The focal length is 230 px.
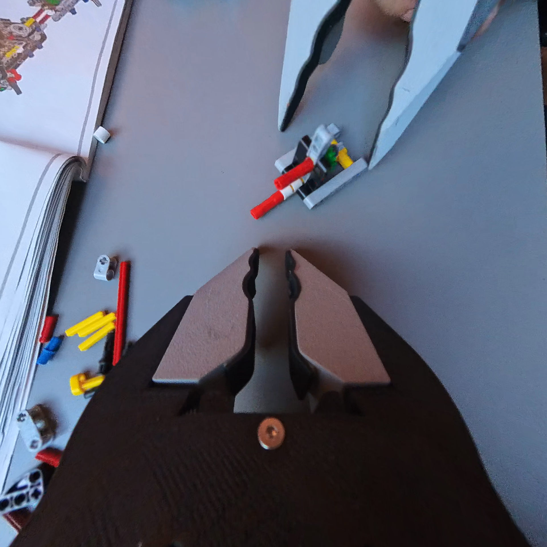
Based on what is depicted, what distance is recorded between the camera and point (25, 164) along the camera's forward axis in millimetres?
144

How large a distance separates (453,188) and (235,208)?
0.522 feet

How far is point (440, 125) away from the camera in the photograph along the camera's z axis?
0.178m

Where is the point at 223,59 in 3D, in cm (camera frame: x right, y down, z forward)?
(-4.1, -17.3, 18.5)

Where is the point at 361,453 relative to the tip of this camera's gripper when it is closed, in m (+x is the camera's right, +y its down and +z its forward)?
(0.018, 0.052, -0.105)

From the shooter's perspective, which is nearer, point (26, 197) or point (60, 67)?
point (26, 197)

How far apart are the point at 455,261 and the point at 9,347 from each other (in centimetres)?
28.1

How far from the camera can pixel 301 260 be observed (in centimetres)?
11.8

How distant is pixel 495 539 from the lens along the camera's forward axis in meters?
0.039

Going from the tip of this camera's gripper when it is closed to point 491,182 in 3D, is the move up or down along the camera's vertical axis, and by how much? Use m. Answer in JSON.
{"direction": "up", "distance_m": 0.052}

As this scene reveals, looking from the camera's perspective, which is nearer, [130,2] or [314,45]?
[314,45]

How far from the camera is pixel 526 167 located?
172 millimetres

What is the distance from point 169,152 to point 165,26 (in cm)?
12.0

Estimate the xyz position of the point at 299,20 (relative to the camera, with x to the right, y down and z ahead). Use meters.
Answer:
(0.015, -0.145, 0.131)

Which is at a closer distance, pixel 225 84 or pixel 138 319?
pixel 138 319

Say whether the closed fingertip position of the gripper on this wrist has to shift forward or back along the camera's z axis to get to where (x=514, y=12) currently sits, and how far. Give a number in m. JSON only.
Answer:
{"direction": "forward", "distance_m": 0.049}

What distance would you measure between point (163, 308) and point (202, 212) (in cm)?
6.9

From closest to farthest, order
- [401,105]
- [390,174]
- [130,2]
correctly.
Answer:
1. [401,105]
2. [390,174]
3. [130,2]

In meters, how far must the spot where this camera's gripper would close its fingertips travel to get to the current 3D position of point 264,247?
0.008

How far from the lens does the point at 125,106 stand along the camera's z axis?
0.574 feet

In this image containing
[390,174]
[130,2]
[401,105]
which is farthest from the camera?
[130,2]

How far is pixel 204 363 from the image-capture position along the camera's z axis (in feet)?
0.224

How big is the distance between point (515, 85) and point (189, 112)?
10.33 inches

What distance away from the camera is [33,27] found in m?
0.181

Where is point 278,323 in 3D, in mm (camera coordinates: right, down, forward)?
(3, 32, 147)

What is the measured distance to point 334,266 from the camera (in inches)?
6.09

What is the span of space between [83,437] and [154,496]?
0.081ft
